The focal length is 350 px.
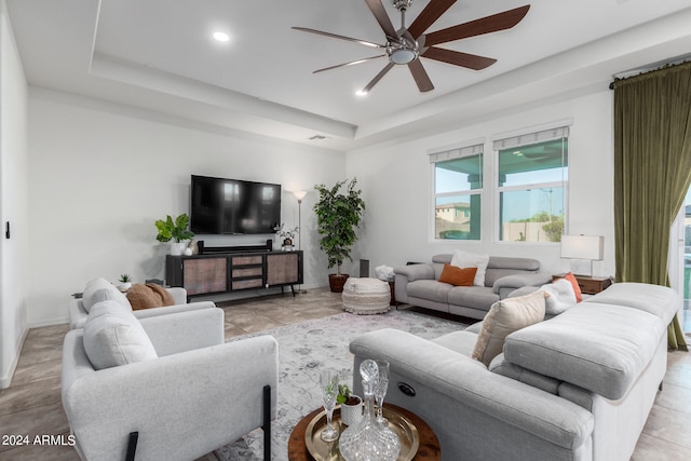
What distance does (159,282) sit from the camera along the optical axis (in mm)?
4234

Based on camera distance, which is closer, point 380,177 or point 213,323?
point 213,323

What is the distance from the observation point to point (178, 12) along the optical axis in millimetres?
2936

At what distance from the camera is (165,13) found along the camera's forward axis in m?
2.95

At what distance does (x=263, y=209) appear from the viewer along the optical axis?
5.75 m

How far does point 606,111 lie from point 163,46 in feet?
15.5

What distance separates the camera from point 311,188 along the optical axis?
661 centimetres

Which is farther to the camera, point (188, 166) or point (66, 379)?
point (188, 166)

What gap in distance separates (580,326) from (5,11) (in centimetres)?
407

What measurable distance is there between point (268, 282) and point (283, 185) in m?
1.81

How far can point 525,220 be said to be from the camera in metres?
4.63

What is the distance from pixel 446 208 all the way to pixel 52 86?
211 inches

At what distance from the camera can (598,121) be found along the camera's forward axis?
3.90 meters

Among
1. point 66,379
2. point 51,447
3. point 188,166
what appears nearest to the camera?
point 66,379

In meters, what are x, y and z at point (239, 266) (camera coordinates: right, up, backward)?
(-1.56, -0.52, -5.13)

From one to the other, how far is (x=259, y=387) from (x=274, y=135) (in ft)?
16.4

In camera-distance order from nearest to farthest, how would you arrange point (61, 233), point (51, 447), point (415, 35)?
point (51, 447), point (415, 35), point (61, 233)

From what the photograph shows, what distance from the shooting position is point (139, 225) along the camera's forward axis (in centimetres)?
473

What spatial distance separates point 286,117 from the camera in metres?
5.27

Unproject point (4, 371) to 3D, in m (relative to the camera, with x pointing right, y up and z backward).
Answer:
(-2.43, -1.01, -2.49)

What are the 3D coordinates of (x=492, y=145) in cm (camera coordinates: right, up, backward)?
(206, 119, -487)

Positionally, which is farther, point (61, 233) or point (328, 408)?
point (61, 233)

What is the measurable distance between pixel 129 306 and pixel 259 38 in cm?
263
